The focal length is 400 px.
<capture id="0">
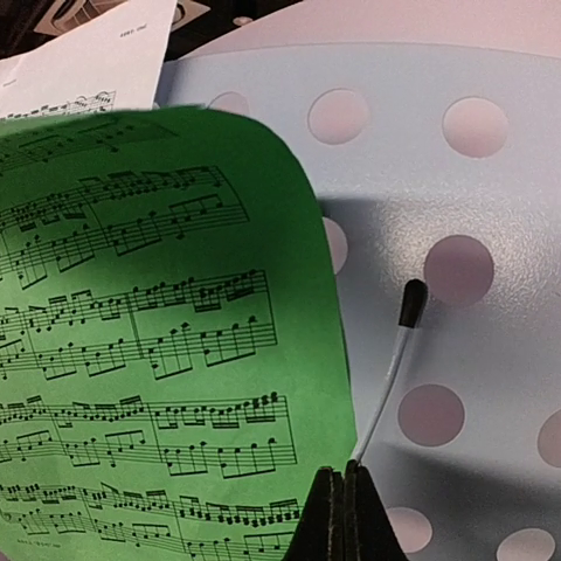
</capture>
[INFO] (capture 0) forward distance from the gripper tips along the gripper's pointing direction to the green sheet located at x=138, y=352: 1.1 inches.
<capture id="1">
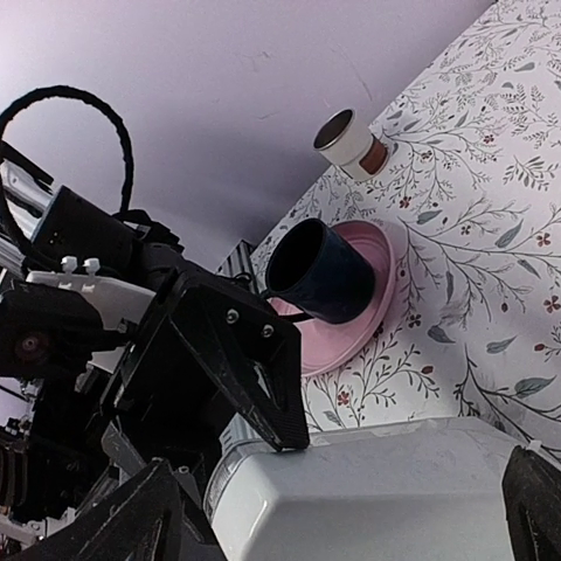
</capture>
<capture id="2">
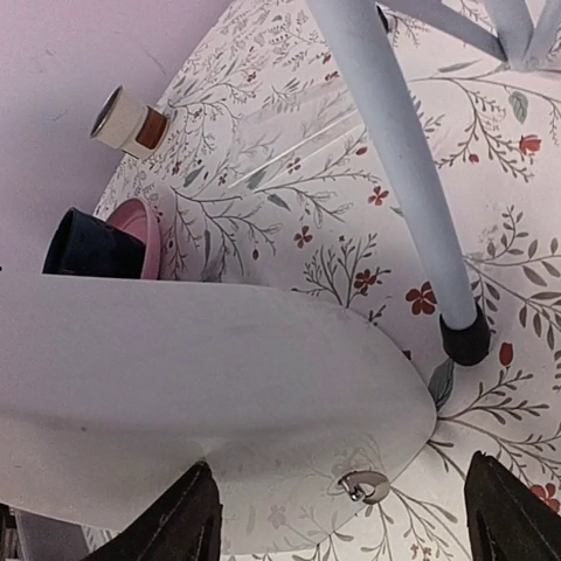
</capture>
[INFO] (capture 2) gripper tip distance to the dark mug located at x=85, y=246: 12.1 inches.
